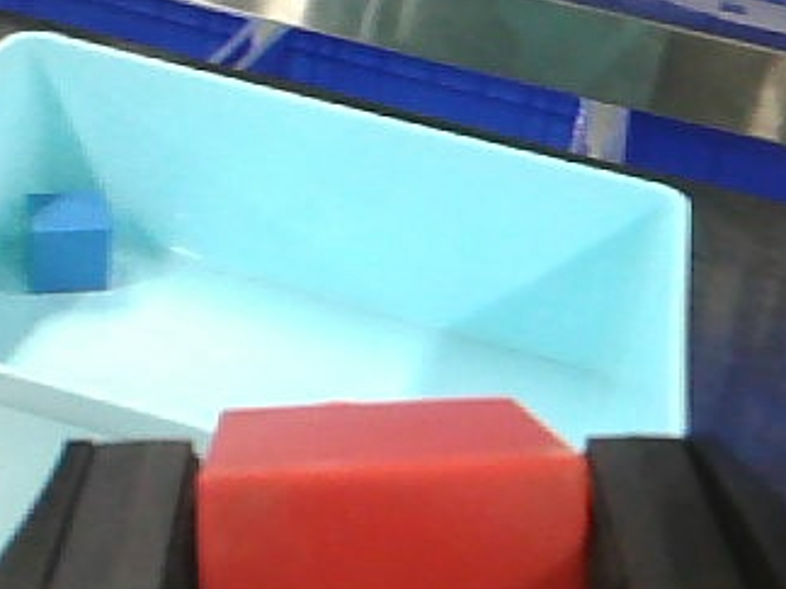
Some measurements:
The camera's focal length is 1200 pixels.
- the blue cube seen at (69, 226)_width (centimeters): 3.6
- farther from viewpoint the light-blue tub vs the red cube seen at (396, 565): light-blue tub
